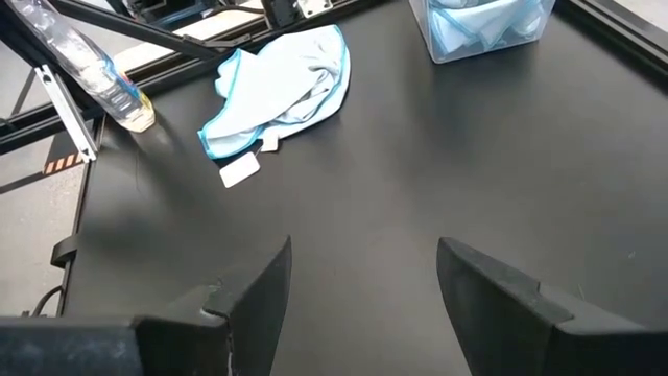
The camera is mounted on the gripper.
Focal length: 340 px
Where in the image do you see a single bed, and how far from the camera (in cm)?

not in the image

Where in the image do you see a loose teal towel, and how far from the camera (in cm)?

<282, 89>, 45.9 centimeters

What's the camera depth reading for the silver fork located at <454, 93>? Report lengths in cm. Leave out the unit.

not visible

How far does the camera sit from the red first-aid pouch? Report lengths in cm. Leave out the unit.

can't see any red first-aid pouch

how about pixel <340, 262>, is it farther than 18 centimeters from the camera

yes

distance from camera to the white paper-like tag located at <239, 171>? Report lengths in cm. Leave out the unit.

44.1

